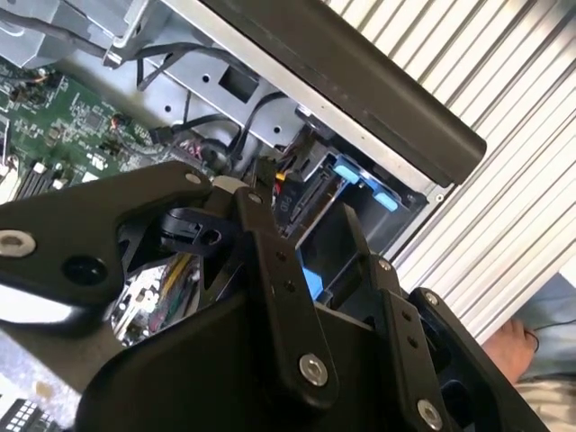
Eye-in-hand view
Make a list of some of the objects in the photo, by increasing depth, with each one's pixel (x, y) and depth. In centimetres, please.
black cable: [80, 42]; 20.4 cm
black cable: [139, 76]; 22.5 cm
black cable: [175, 51]; 23.3 cm
black cable: [238, 144]; 26.8 cm
black cable: [193, 123]; 32.0 cm
green circuit board: [62, 128]; 32.7 cm

